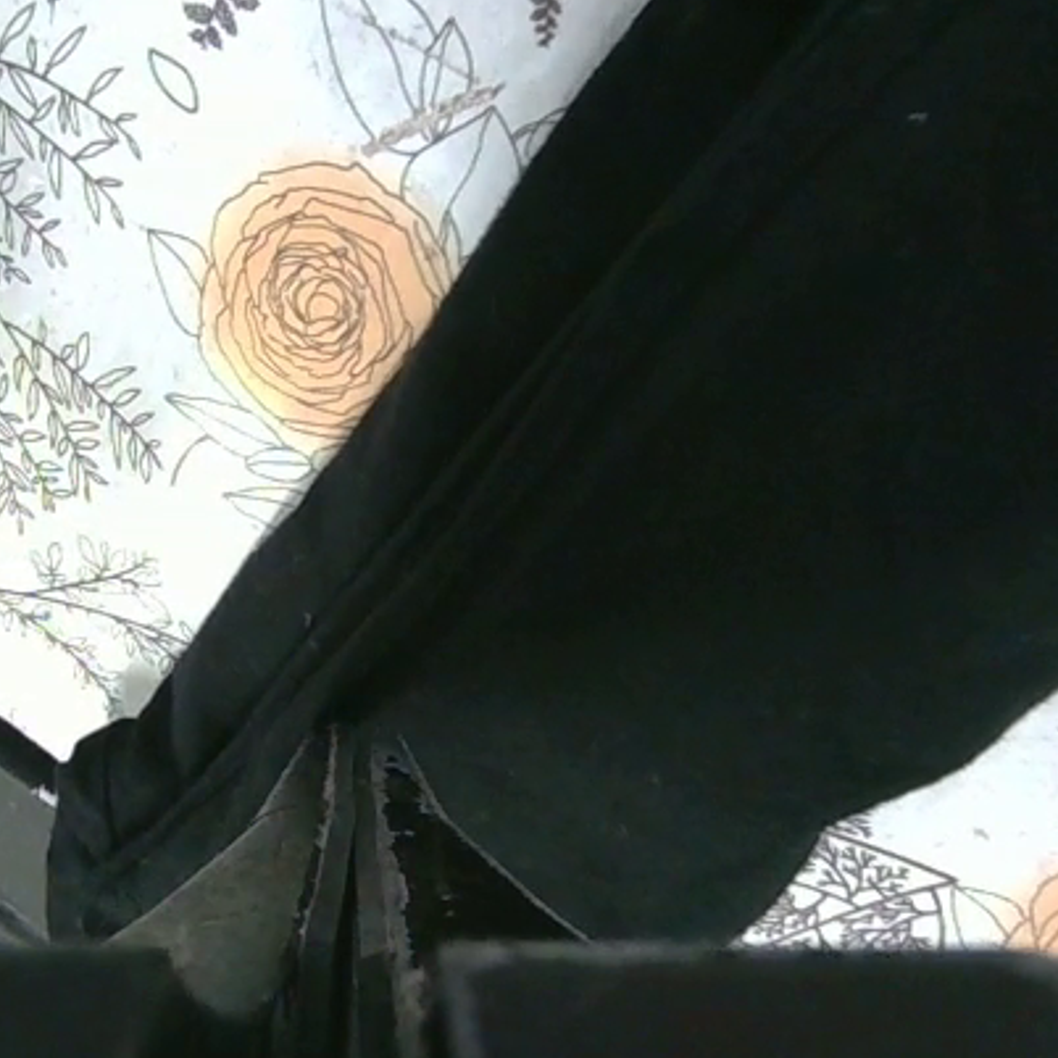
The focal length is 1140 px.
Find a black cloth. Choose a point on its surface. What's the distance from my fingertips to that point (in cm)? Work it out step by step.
Where the fingertips would meet: at (357, 743), depth ≈ 14.9 cm
Black cloth: at (930, 325), depth ≈ 10.9 cm
Ahead = object depth − fingertip depth = 10.9 − 14.9 = -4.0 cm
Right of the fingertips ≈ 5.5 cm
Down from the fingertips ≈ -4.5 cm
Distance = √(ahead² + right² + down²) = √((-4.0)² + 5.5² + (-4.5)²) = 8.2 cm
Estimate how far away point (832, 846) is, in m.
0.17
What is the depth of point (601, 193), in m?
0.12
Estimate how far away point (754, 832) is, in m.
0.15
